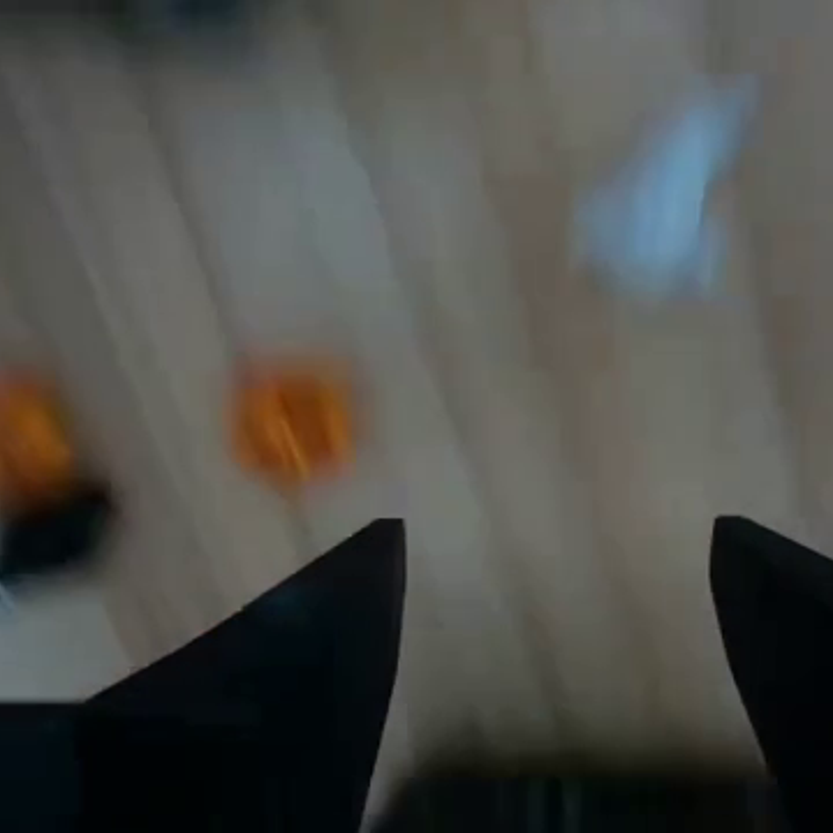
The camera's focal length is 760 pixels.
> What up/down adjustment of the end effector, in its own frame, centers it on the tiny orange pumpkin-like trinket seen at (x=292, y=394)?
Estimate: 1.1 centimetres up.
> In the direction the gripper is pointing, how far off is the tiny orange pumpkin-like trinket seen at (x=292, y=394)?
That'd be 3.7 centimetres.
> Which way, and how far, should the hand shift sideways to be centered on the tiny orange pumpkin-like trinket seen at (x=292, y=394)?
Looks like 4.7 centimetres left.
